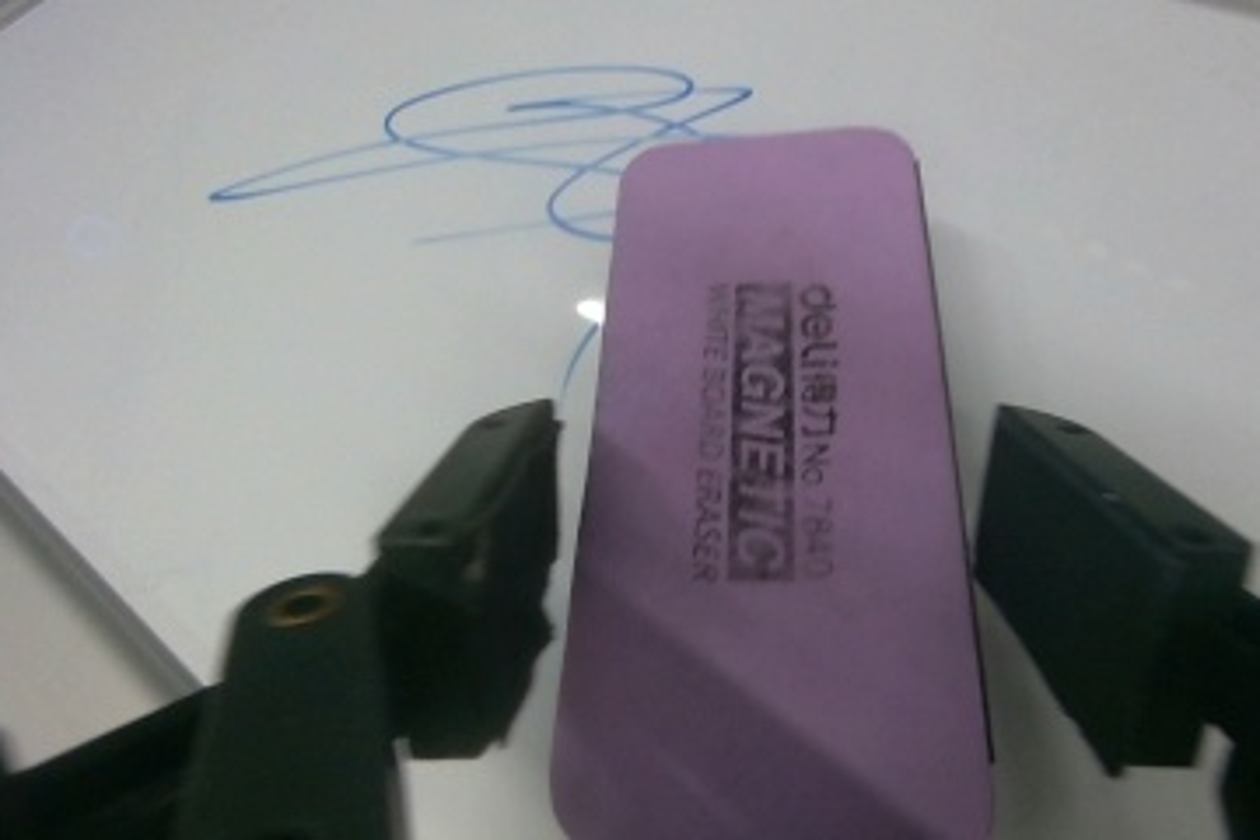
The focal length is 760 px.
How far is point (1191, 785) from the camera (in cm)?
9.1
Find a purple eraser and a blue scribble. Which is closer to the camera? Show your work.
Purple eraser: pixel (771, 705), depth: about 7.7 cm
Blue scribble: pixel (565, 120), depth: about 18.3 cm
Depths: 7.7 < 18.3
Closer to the camera: purple eraser
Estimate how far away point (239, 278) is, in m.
0.17
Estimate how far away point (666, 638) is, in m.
0.08
